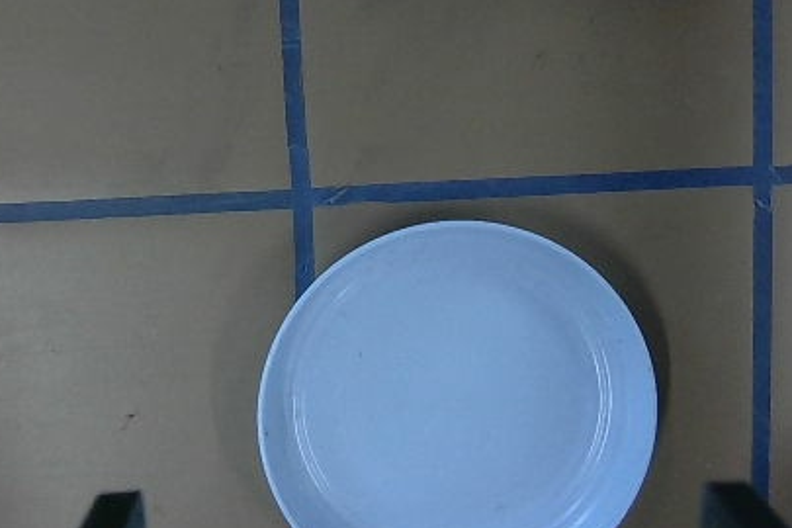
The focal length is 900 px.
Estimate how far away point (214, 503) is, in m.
0.483
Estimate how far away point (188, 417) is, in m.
0.478
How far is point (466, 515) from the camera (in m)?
0.483
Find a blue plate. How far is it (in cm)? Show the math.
Pixel: (456, 390)
Edge pixels: (259, 414), (656, 414)
Apparent size = 656 − 259 = 397 px
Physical size ≈ 20.3 cm
Distance = focal length × physical size ÷ apparent size = 900 × 20.3 ÷ 397 = 46.0 cm
